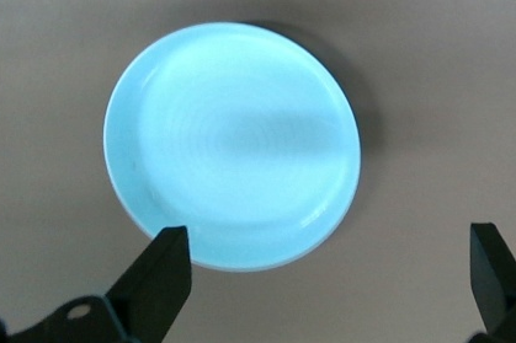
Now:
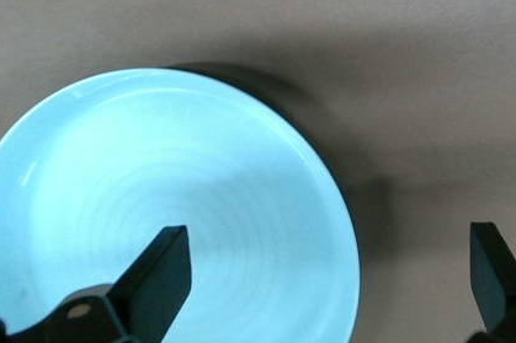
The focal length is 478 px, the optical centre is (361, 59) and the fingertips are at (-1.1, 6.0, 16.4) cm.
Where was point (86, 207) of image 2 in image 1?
[179, 111]
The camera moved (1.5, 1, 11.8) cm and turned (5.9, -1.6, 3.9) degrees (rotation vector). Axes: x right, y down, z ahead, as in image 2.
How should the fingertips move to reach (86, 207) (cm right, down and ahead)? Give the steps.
Match in image 1: (179, 111)
Lens distortion: small
Corrected for the turn = (179, 111) rotated by (-5.9, 1.6, -3.9) degrees = (197, 173)
Disparity in x = 197 - 86 = 111 px
Pixels from centre = 197 - 361 = -164 px
Depth = (focal length * move right - pixels from centre * move ahead) / disparity = (478 * 1.5 - (-164) * 11.8) / 111 = (717 - (-1935.2)) / 111 = 2652.2 / 111 = 23.9 cm
Right of the camera ≈ -13.9 cm
Down from the camera ≈ 7.5 cm
From the fingertips = (right, down, depth) - fingertips = (-13.9, 7.5, 23.9) - (-1.1, 6.0, 16.4) = (-12.8, 1.5, 7.5) cm
Between the fingers? no
